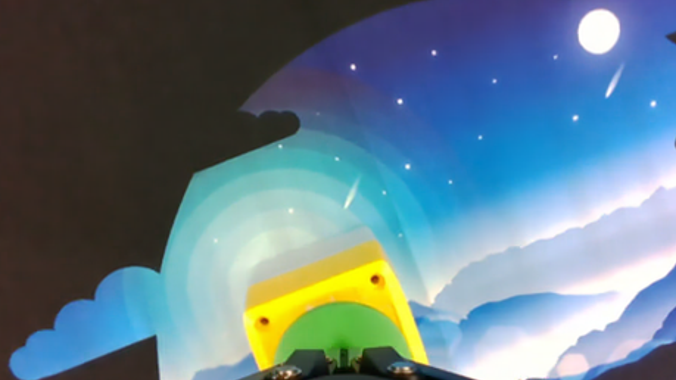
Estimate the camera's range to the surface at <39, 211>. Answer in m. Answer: About 0.342 m.
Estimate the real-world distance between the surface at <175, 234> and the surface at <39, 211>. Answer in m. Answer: About 0.069 m.
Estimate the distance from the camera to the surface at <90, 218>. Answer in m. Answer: About 0.345 m.
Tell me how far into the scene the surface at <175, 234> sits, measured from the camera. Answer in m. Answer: About 0.349 m.
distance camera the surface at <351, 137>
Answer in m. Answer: About 0.346 m.
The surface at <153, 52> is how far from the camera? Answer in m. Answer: About 0.331 m.
